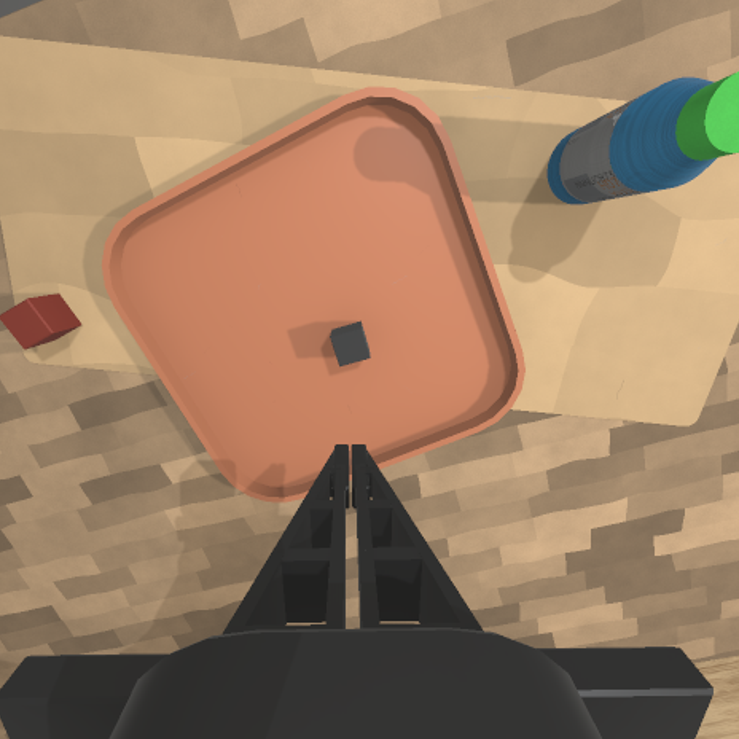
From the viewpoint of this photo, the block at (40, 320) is 8.7 in away.
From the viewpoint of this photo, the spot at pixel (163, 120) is 8.1 in away.
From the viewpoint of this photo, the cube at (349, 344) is 9.4 in away.
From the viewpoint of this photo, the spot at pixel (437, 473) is 12.4 in away.
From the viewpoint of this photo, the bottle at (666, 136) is 6.0 in away.
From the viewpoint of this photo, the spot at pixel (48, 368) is 10.4 in away.
